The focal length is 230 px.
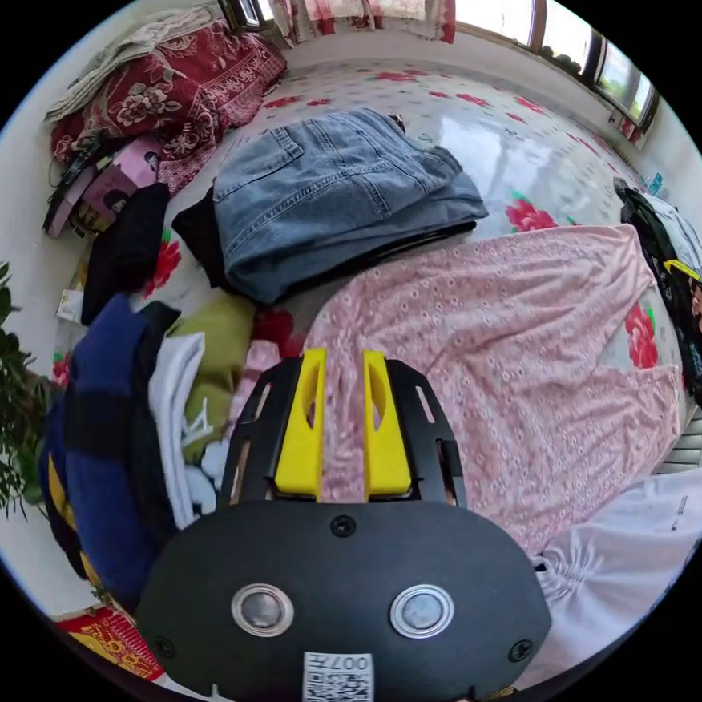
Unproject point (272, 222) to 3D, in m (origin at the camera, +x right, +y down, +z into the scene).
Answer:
(-0.066, -0.110, 0.167)

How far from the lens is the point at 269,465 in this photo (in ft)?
0.21

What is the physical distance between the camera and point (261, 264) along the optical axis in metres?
0.18

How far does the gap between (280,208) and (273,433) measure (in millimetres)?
181

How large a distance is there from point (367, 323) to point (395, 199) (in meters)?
0.13

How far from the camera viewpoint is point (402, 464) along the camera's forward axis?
6.6cm

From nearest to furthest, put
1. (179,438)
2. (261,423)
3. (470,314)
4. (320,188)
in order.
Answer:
(261,423) → (179,438) → (320,188) → (470,314)

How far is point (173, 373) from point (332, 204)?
18.1cm

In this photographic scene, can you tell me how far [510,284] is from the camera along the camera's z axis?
0.24 metres

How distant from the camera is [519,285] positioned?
237 mm

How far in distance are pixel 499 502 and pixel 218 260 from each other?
415 millimetres

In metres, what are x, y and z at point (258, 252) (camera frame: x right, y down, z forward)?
(-0.076, -0.081, 0.165)

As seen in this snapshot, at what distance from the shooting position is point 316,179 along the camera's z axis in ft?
0.54

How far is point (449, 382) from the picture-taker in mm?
219

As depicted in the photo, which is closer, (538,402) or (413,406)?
(413,406)

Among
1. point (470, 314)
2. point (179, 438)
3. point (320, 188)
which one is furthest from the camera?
point (470, 314)

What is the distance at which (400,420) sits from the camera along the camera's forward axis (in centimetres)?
8.1

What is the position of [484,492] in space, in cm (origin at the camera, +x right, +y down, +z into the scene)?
(14.0, 14.7, 18.3)

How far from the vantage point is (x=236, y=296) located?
0.637 ft

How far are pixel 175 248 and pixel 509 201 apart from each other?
1.884ft

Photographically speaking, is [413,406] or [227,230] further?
[227,230]

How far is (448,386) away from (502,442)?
0.299ft

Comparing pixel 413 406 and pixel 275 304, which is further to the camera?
pixel 275 304
